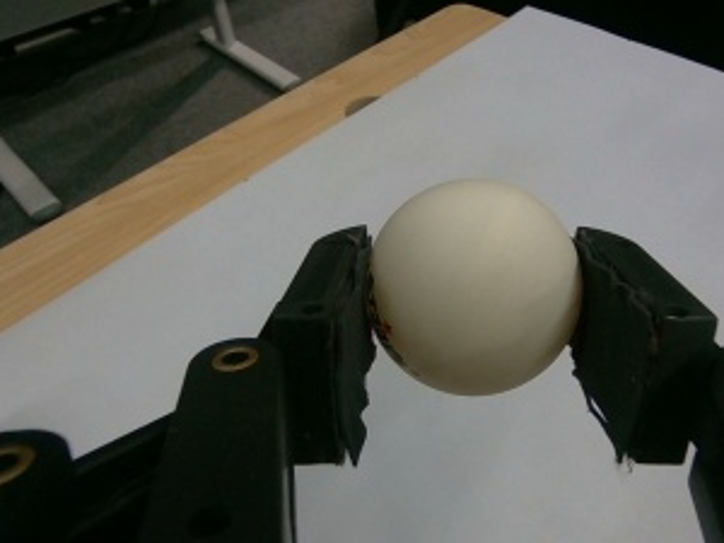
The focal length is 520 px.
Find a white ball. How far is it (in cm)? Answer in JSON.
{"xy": [476, 278], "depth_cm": 8.9}
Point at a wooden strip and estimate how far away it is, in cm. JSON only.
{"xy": [6, 285], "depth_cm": 35.7}
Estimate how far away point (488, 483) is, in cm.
25.3
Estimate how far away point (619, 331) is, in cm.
8.2
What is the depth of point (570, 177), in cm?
40.4
